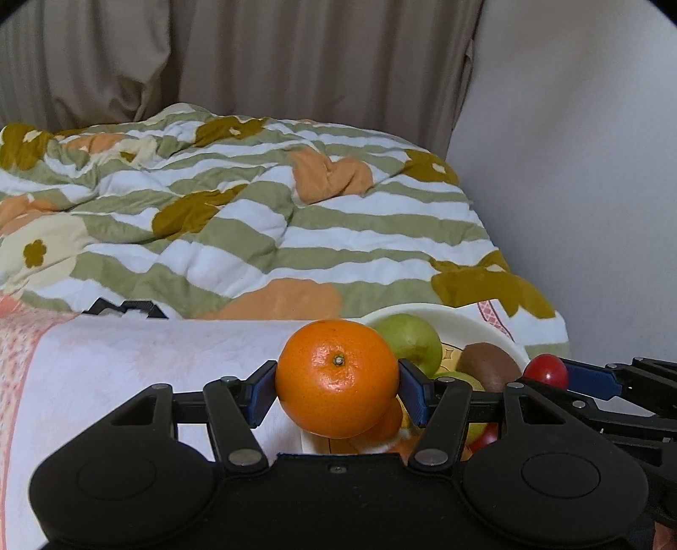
<question>How many centimetres is the green apple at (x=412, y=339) from the camera along each axis? The axes are x right, y up, z backward; give signed x, y, z.</question>
<answer>(4.8, -2.9, -20.3)</answer>
